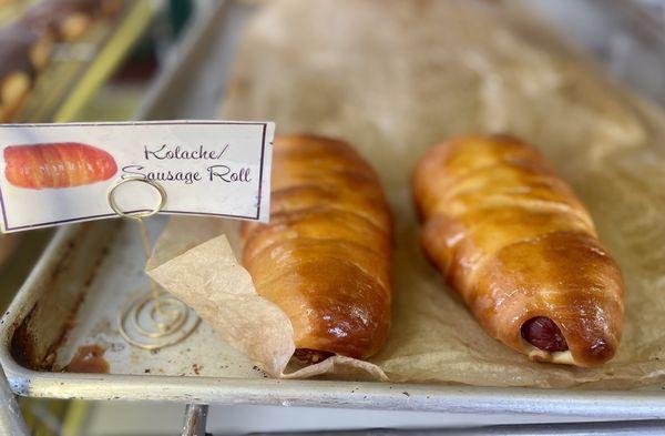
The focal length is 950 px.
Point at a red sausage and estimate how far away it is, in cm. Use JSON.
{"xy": [544, 334], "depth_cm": 35.7}
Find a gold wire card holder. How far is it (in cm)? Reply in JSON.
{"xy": [152, 303], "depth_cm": 39.8}
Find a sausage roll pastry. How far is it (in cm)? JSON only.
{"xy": [519, 250], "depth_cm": 37.9}
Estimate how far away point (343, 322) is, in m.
0.352
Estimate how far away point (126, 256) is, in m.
0.426
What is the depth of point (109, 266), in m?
0.418
